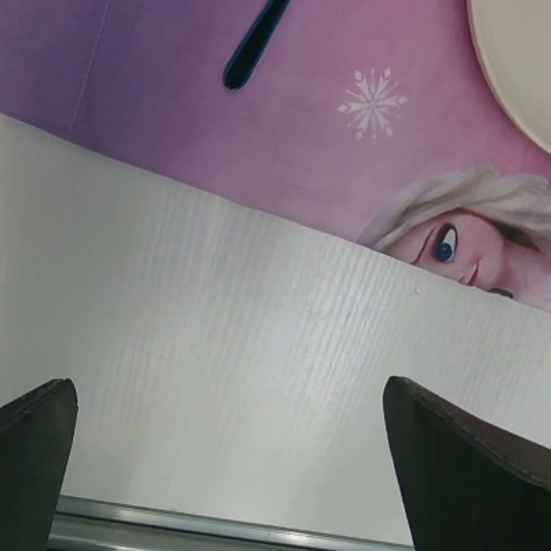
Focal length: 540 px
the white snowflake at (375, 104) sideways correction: right: 0.073 m
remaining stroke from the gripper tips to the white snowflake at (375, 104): 0.176 m
